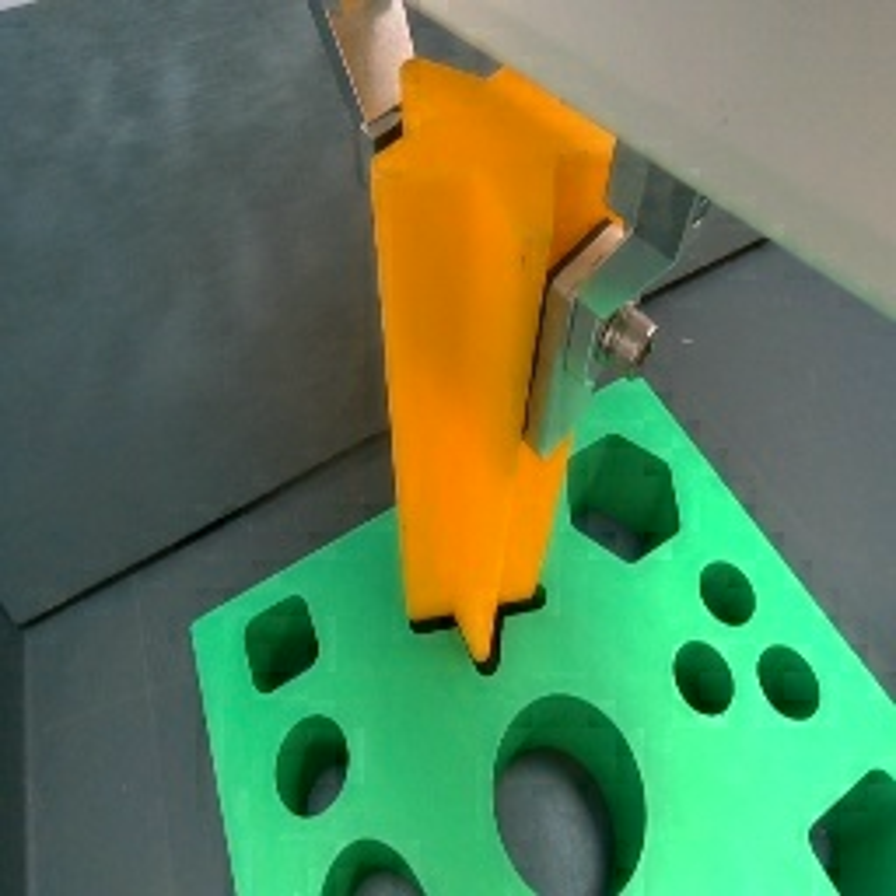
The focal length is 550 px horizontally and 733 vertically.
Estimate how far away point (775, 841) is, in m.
0.178
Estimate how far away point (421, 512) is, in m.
0.183
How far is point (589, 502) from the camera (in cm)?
29.0
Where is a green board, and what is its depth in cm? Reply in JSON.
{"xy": [719, 715], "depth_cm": 19.8}
